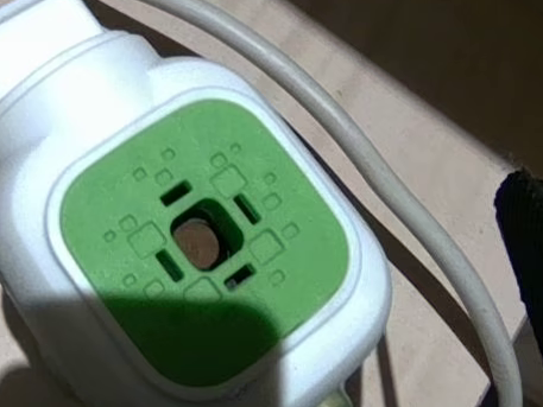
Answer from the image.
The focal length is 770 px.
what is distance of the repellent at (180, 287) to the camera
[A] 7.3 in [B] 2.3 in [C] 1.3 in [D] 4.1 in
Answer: [D] 4.1 in
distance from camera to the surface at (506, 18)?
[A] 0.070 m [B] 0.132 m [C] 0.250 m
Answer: [C] 0.250 m
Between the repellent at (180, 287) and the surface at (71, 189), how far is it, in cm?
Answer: 2.0 cm
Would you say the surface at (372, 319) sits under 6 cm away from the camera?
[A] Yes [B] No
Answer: [B] No
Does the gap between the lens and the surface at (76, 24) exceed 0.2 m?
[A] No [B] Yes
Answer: [A] No
